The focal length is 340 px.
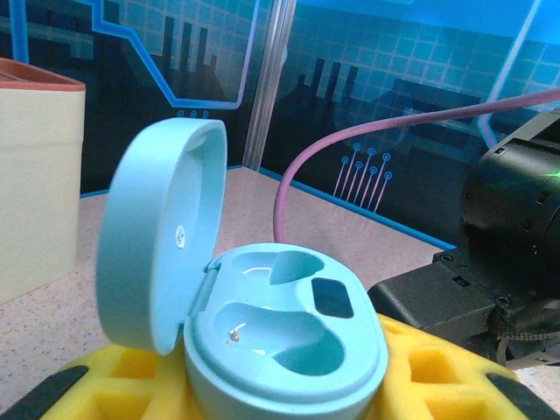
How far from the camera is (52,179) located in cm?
31.1

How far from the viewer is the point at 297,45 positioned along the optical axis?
0.83 m

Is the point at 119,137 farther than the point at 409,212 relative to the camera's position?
No

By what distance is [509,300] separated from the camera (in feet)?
0.53

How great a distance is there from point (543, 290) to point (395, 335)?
0.14 m

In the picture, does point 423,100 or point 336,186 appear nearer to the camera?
point 423,100

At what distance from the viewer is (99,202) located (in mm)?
539

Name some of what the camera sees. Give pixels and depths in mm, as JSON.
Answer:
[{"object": "teal charging case", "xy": [290, 324], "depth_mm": 69}]

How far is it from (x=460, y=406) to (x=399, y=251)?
1.994 ft

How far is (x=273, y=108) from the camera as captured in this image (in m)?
0.90

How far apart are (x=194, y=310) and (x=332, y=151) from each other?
2.644 ft

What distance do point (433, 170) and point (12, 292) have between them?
0.74 metres

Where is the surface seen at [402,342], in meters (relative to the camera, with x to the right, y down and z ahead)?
(0.025, 0.027, 0.070)

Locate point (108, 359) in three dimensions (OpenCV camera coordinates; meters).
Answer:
(-0.033, 0.029, 0.066)

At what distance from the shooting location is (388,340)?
70 millimetres

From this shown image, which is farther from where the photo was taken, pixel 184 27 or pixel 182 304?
pixel 184 27

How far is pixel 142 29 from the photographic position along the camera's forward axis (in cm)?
56.0

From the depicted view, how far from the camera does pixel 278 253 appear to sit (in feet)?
0.31
